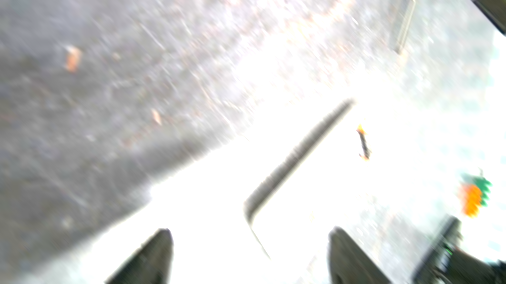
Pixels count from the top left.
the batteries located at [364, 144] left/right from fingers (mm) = right: 106
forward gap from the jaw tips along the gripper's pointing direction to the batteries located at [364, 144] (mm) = 100
